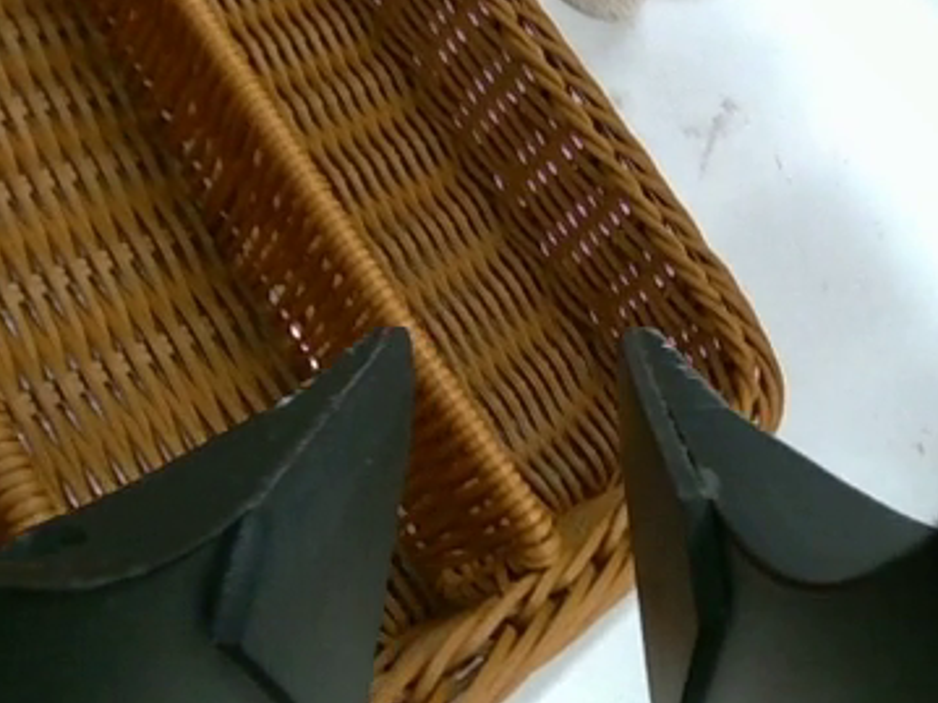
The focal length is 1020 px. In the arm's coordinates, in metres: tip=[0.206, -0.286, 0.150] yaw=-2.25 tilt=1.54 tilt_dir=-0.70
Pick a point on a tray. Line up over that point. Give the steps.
Tray: pixel (591, 223)
Going straight down, the gripper lands at: (245, 598)
Gap right in the picture ~ 0.076 m
Gap up in the picture ~ 0.115 m
Picture right, in the arm's axes = (cos(yaw), sin(yaw)) = (cos(-2.25), sin(-2.25)) = (-0.628, -0.778)
Picture up, in the arm's axes = (-sin(yaw), cos(yaw)) = (0.778, -0.628)
Move = gap right * picture right + gap up * picture up = 0.076 * (-0.628, -0.778) + 0.115 * (0.778, -0.628) = (0.042, -0.131) m
Target = tip + move = (0.206, -0.286) + (0.042, -0.131) = (0.248, -0.417) m
Length of the move = sqrt(0.042**2 + (-0.131)**2) = 0.138 m
Already lined up (within 0.02 m)? 0.138 >= 0.02, so no
